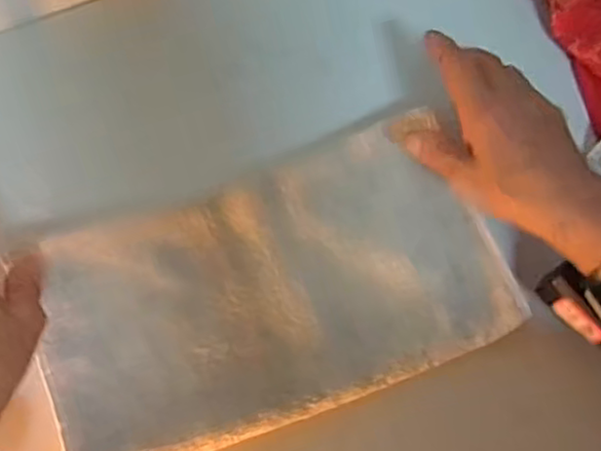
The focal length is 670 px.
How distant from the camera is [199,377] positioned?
450 millimetres

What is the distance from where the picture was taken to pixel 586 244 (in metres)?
0.417

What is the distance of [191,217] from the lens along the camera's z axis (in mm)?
492

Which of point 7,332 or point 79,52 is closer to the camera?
point 7,332

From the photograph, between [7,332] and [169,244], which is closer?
[7,332]

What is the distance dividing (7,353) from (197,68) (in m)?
0.274

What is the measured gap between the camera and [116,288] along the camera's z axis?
1.536 feet

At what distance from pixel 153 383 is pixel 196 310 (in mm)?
58

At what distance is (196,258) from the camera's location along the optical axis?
1.578 ft

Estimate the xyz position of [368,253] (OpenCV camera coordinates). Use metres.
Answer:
(0.049, 0.021, 0.485)

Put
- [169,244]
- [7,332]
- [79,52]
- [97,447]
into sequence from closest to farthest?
[7,332], [97,447], [169,244], [79,52]

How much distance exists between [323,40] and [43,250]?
0.925 ft

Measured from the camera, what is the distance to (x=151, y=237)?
485 mm

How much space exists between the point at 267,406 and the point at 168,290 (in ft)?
0.354

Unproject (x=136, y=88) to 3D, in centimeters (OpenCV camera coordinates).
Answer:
(-13.0, -10.8, 54.2)

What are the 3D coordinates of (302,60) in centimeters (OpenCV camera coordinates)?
(0.1, -13.2, 55.9)

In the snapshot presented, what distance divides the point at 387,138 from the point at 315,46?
0.364 feet

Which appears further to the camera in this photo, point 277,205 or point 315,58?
point 315,58

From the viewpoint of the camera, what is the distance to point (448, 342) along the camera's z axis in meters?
0.464

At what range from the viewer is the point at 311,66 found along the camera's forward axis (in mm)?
555

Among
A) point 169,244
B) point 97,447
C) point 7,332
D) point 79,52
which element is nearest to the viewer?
point 7,332

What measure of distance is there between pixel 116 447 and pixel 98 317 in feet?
0.296

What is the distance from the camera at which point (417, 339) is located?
0.464m
